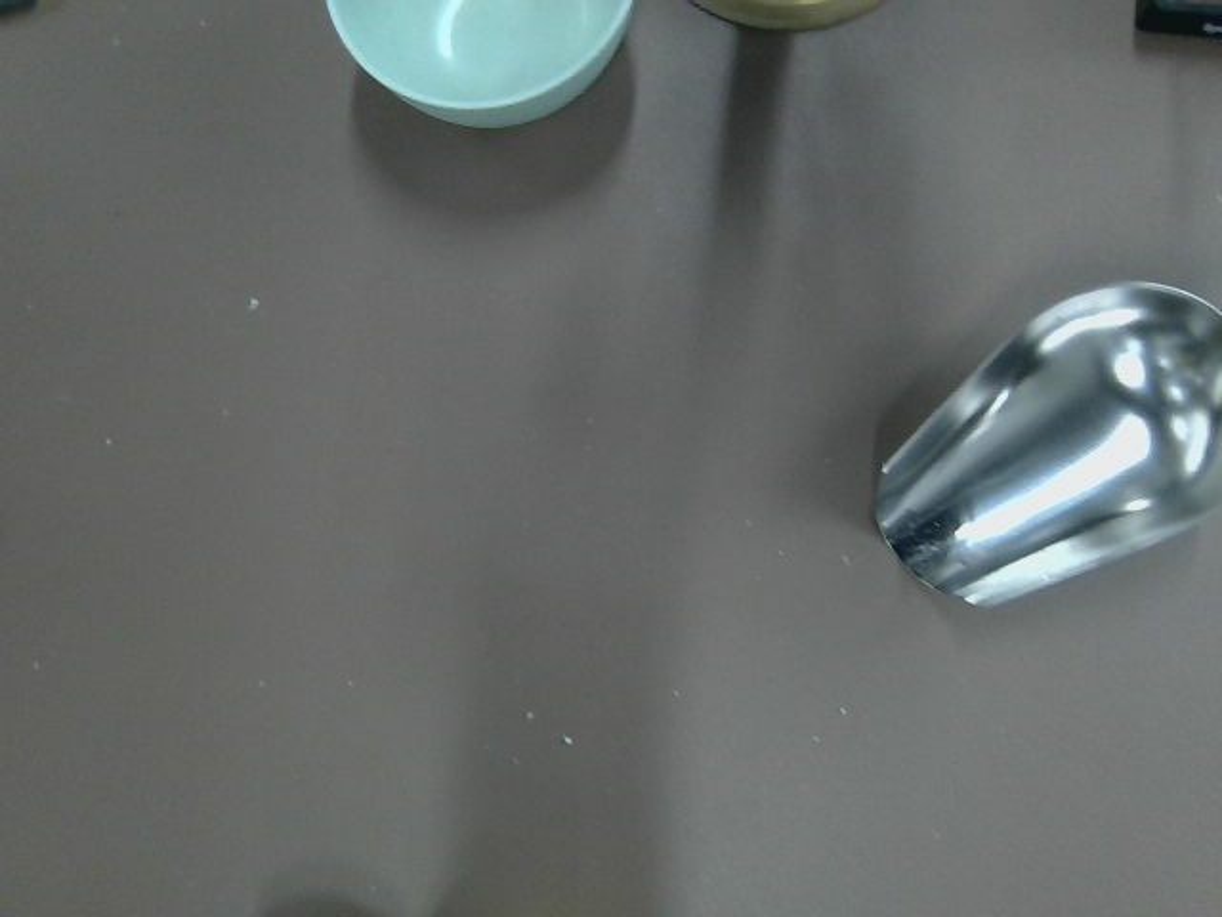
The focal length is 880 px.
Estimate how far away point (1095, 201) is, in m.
0.384
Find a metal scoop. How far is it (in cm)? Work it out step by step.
Pixel: (1051, 447)
Edges: (1015, 334), (1107, 563)
Apparent size = sqrt((1107 - 1015)**2 + (563 - 334)**2) = 247 px
Physical size ~ 9.7 cm
Distance from the camera = focal length * physical size / apparent size = 880 * 9.7 / 247 = 34.6 cm
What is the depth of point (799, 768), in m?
0.375
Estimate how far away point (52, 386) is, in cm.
42.7
